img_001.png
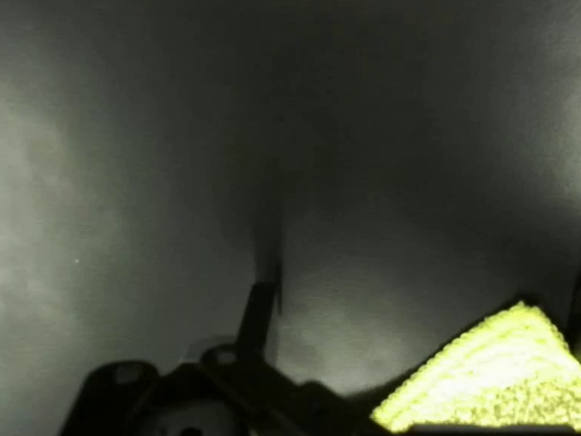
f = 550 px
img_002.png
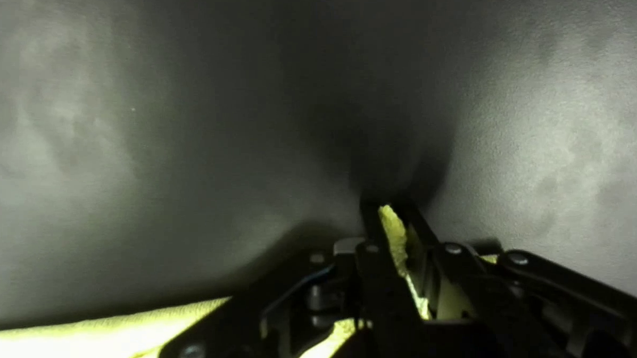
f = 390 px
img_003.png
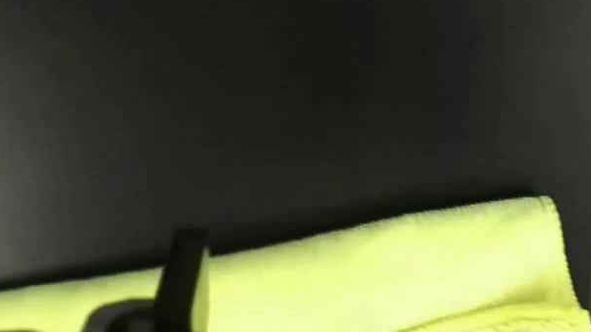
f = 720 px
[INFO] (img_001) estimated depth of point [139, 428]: 3.7 in
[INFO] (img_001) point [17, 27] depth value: 5.9 in
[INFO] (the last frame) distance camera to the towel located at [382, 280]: 10.8 in
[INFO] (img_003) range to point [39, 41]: 11.0 in
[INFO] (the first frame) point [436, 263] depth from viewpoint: 6.3 in
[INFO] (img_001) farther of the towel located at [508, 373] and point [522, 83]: the towel located at [508, 373]
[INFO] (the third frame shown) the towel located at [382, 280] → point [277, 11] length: 4.3 in
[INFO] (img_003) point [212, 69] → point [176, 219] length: 2.5 in
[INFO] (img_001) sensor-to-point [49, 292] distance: 7.0 in
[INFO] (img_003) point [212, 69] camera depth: 10.9 in
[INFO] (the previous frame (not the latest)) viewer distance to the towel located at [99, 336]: 7.9 in
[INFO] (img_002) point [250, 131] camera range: 6.5 in
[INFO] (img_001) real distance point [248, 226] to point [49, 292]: 2.7 in
